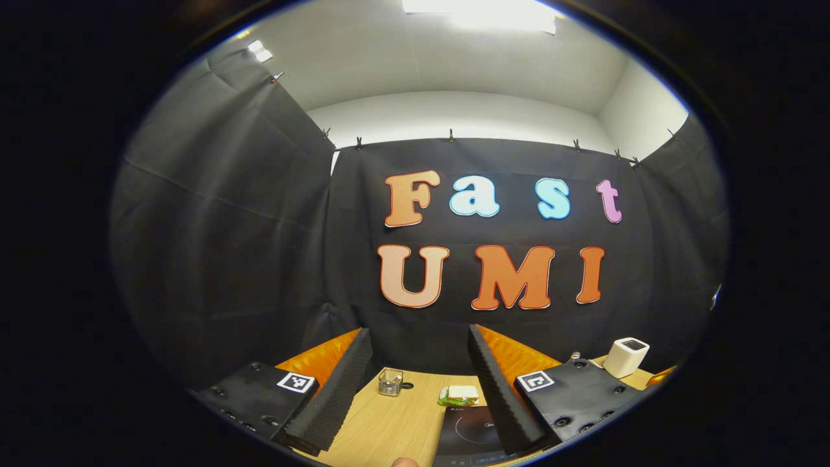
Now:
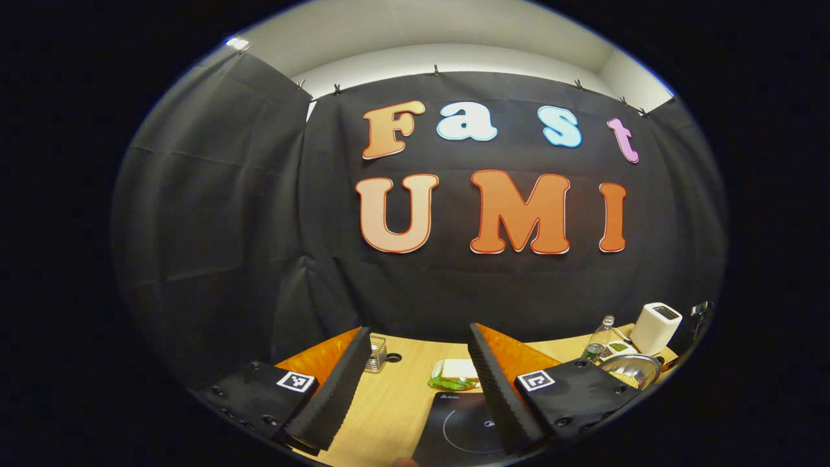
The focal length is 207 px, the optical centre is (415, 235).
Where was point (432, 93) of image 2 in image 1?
[446, 163]
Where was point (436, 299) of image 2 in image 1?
[441, 344]
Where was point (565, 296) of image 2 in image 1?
[545, 340]
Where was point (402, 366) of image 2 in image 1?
[414, 392]
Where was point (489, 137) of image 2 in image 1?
[492, 213]
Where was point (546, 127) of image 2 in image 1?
[541, 201]
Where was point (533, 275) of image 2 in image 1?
[520, 326]
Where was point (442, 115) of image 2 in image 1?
[454, 189]
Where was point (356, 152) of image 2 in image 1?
[378, 216]
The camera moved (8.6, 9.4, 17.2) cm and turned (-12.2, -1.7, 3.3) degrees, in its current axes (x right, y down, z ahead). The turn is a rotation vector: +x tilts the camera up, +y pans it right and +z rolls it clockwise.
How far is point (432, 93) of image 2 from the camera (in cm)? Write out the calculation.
Same point in image 1: (446, 163)
Lens distortion: too large to triangulate
Estimated depth ≈ 72.2 cm
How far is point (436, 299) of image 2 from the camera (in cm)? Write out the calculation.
Same point in image 1: (441, 344)
Lens distortion: too large to triangulate
Estimated depth ≈ 69.1 cm
